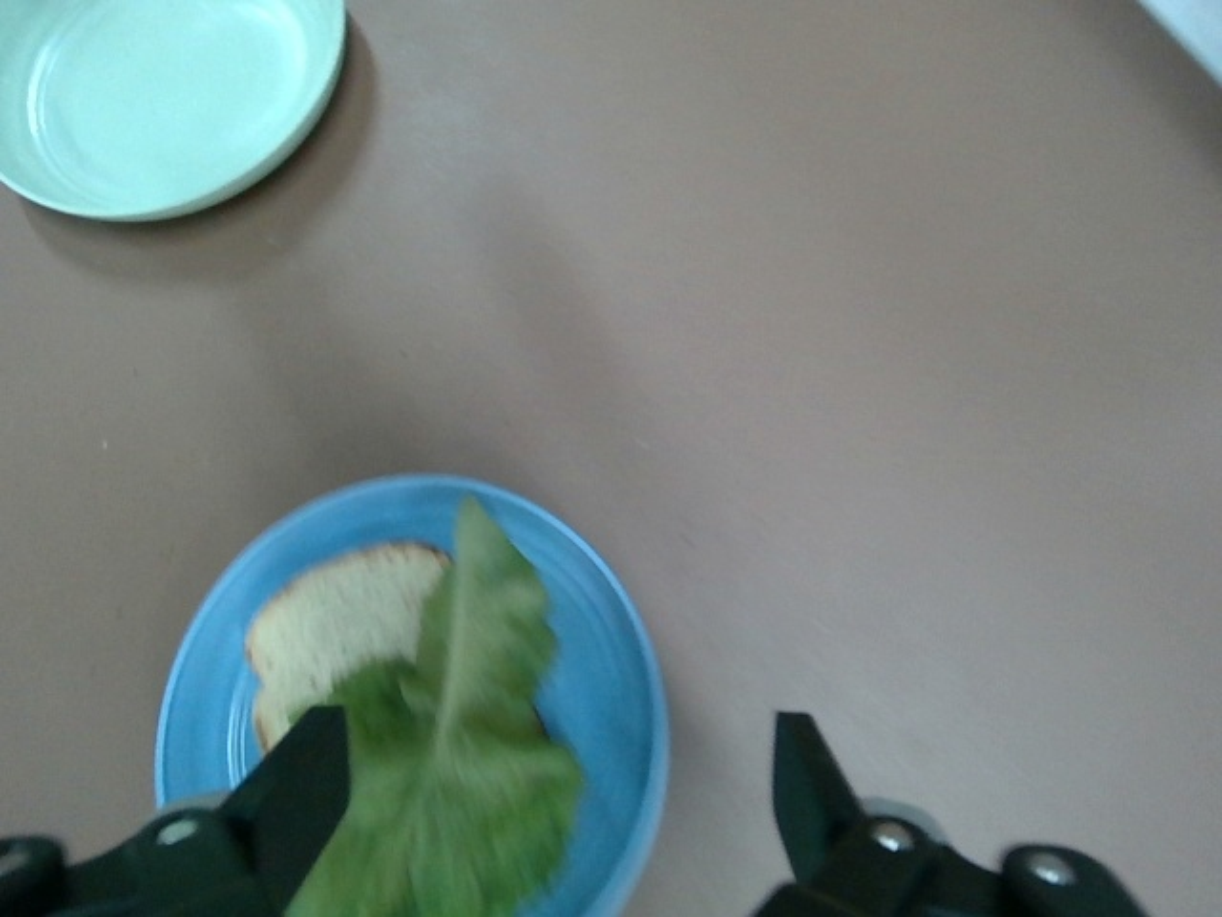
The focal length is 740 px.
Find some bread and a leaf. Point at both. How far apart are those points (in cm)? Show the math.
Bread: pixel (346, 616), depth ≈ 29.3 cm
Leaf: pixel (455, 826), depth ≈ 26.4 cm
Offset across the image ≈ 8.5 cm
Depth offset = 29.3 - 26.4 = 2.9 cm
Total distance = √(offset across the image² + depth offset²) = √(8.5² + 2.9²) = 9.0 cm
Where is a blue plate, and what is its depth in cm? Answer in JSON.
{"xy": [600, 702], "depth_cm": 28.9}
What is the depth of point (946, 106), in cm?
36.2
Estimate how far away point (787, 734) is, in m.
0.14
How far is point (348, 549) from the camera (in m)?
0.31
